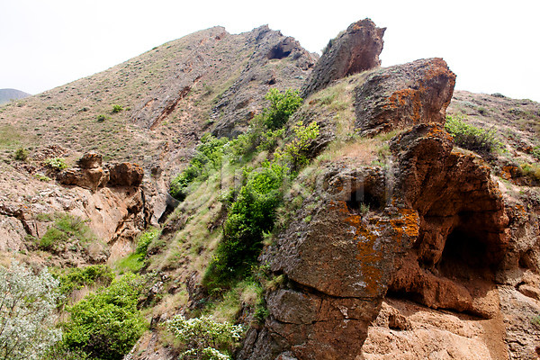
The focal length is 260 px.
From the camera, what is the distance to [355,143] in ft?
25.6

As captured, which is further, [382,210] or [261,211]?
[261,211]

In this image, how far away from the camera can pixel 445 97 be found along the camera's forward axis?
10.1 m

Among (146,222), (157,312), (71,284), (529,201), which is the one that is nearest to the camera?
(529,201)

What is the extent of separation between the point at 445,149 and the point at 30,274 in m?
13.9

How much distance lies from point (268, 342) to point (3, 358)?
8.24 m

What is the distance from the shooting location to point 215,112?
33.5 m

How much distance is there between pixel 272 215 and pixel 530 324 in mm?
6607

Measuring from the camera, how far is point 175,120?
115 ft

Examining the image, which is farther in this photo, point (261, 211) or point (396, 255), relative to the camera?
point (261, 211)

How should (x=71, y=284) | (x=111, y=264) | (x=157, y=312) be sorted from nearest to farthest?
(x=157, y=312) → (x=71, y=284) → (x=111, y=264)

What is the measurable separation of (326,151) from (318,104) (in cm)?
512

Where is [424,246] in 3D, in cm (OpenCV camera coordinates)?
(380, 163, 638)

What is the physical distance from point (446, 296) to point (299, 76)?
85.5 ft

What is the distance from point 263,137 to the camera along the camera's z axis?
54.7ft

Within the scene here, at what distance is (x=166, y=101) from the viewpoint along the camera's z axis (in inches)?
1446

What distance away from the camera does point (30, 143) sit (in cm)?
2389

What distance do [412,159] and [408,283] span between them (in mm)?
2852

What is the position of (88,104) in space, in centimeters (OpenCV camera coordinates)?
(-2393, -992, 3422)

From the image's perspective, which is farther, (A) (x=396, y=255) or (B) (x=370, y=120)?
(B) (x=370, y=120)

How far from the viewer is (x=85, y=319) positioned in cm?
975

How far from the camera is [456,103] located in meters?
17.1

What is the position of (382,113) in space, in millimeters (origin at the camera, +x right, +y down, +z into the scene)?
(3805, -2228, 8734)
